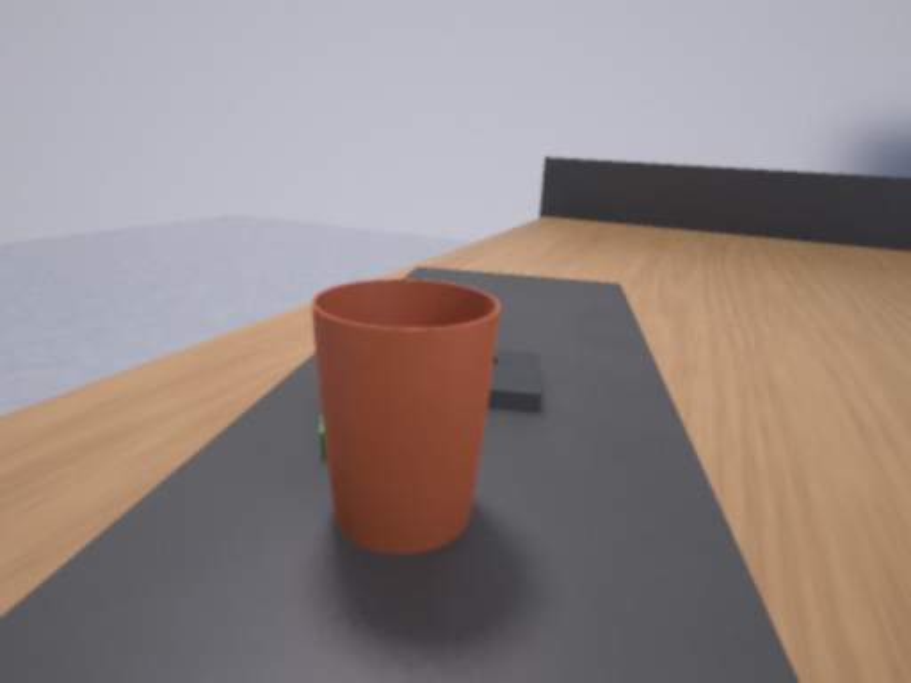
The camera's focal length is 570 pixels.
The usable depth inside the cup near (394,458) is 9.9 centimetres.
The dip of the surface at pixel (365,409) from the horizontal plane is 87°.
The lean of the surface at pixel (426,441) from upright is 4°.
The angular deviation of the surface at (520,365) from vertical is 90°.
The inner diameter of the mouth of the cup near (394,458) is 7.4 centimetres.
